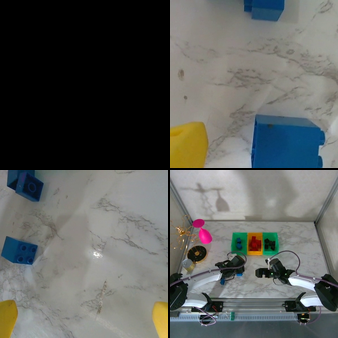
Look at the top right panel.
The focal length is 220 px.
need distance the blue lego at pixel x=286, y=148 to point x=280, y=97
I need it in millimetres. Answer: Straight line: 42 millimetres.
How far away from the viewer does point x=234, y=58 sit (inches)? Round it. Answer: Maybe 6 inches.
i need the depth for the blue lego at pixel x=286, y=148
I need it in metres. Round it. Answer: Estimated at 0.13 metres.
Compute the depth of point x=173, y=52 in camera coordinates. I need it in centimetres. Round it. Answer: Point x=173, y=52 sits about 16 centimetres away.
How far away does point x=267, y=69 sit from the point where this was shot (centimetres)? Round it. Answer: That's 16 centimetres.
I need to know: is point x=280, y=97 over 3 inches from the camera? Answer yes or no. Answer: Yes.
